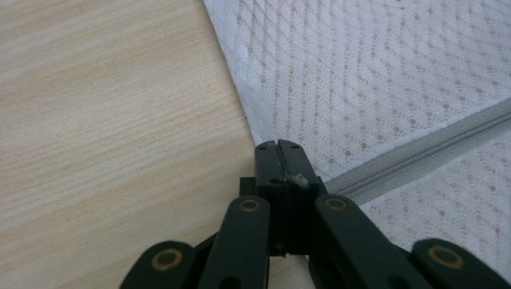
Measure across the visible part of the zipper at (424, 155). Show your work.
True span ≈ 1.7 cm
Endpoints: (417, 139), (431, 170)
Span in the image = sqrt((431 - 417)^2 + (170 - 139)^2) = 34 px
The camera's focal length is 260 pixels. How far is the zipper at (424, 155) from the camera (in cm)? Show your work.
Depth = focal length * true span / span in the image = 260 * 1.7 / 34 = 13.0 cm
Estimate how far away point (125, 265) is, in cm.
10.8
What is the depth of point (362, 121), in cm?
12.3
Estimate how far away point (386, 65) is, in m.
0.130
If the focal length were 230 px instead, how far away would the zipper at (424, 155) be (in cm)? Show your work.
Depth = focal length * true span / span in the image = 230 * 1.7 / 34 = 11.5 cm
